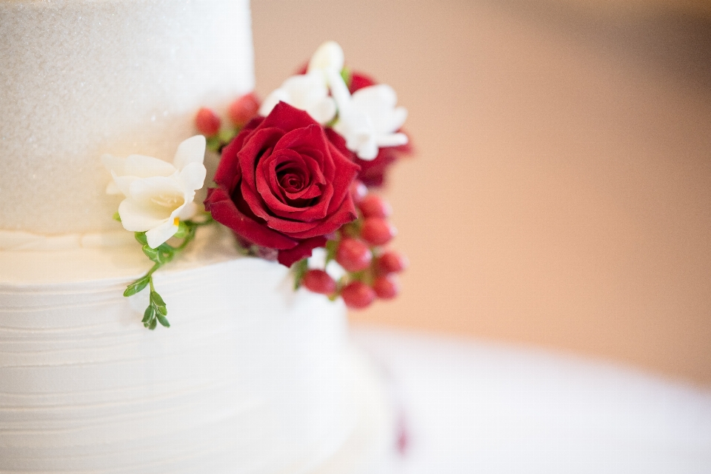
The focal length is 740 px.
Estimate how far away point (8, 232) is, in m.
0.287
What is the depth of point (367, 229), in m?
0.315
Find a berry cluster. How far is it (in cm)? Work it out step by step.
Pixel: (361, 256)
Edge pixels: (348, 306), (379, 197)
Apparent span = √((379 − 348)² + (306 − 197)²) = 113 px
Actual span ≈ 4.9 cm
Depth = focal length × actual span / apparent span = 740 × 4.9 / 113 = 32.1 cm
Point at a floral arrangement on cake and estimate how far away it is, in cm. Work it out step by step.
Pixel: (280, 184)
Edge pixels: (118, 219), (409, 150)
Apparent span = √((409 − 118)² + (219 − 150)²) = 299 px
Actual span ≈ 11.4 cm
Depth = focal length × actual span / apparent span = 740 × 11.4 / 299 = 28.2 cm
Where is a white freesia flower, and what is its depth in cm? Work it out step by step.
Pixel: (158, 189)
Edge pixels: (122, 222), (204, 147)
Apparent span = √((204 − 122)² + (222 − 147)²) = 111 px
Actual span ≈ 4.2 cm
Depth = focal length × actual span / apparent span = 740 × 4.2 / 111 = 28.0 cm
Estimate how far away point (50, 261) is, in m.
0.280
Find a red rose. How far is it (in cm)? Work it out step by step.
Pixel: (284, 185)
Edge pixels: (269, 114), (298, 259)
Apparent span = √((298 − 269)² + (259 − 114)²) = 148 px
Actual span ≈ 5.5 cm
Depth = focal length × actual span / apparent span = 740 × 5.5 / 148 = 27.5 cm
